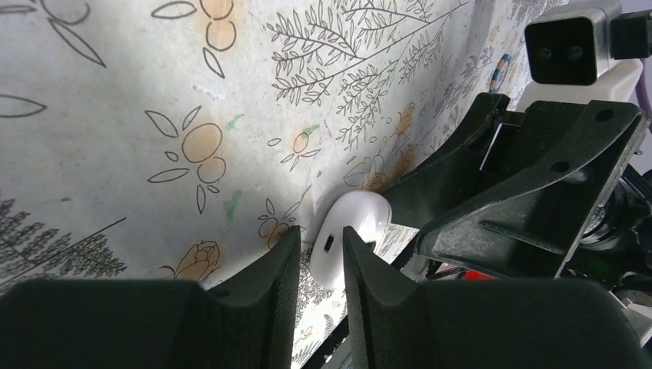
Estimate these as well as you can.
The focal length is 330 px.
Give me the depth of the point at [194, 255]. Its depth is about 10.9 centimeters.
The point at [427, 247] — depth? I'd estimate 15.4 centimeters.
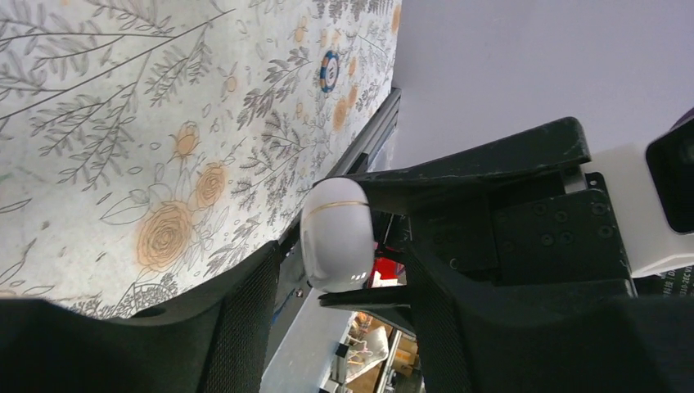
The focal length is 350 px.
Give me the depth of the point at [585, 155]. Its depth is about 15.1 centimeters.
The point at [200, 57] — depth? I'd estimate 18.5 centimeters.
